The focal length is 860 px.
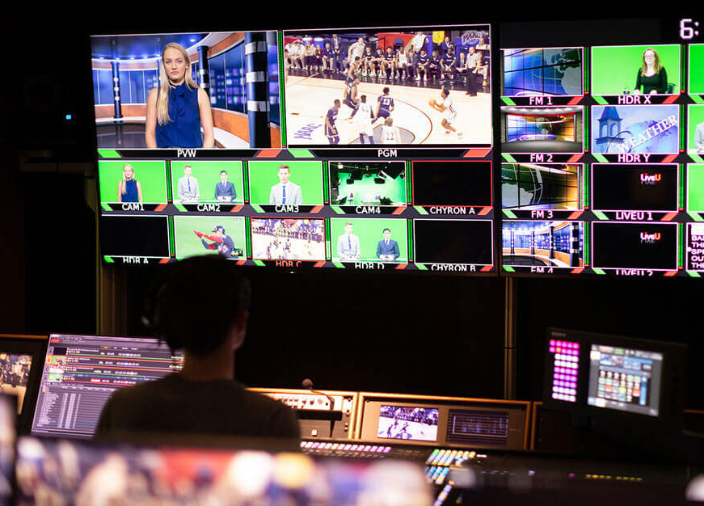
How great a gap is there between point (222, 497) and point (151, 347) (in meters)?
2.07

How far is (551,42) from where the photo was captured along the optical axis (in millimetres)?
3339

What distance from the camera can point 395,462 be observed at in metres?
0.99

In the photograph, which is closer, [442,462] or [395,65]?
[442,462]

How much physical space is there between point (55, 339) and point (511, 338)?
185 centimetres

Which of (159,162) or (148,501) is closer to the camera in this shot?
(148,501)

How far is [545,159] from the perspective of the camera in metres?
3.40

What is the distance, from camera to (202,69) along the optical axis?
144 inches

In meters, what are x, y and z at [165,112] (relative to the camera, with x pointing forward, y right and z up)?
(3.71, -0.80, 0.60)

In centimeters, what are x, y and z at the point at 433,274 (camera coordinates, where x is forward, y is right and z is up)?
(357, 34, -9)

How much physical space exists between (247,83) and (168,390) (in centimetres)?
221

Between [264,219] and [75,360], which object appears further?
[264,219]

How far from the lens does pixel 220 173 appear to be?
3.70 m

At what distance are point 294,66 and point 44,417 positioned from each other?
1676 mm

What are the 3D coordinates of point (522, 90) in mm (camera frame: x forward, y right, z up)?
(3384, 676, 642)

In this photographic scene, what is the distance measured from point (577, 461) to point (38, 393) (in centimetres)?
192

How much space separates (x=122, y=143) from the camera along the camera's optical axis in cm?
377

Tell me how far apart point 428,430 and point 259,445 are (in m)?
2.05

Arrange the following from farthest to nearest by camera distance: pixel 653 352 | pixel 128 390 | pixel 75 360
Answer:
pixel 75 360
pixel 653 352
pixel 128 390

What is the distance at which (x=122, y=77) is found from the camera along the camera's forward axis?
3.73 m

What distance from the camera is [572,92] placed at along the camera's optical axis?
3.35 metres

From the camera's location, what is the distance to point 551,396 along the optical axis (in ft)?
9.13

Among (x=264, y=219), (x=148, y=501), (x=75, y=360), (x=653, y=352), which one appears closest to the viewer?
(x=148, y=501)
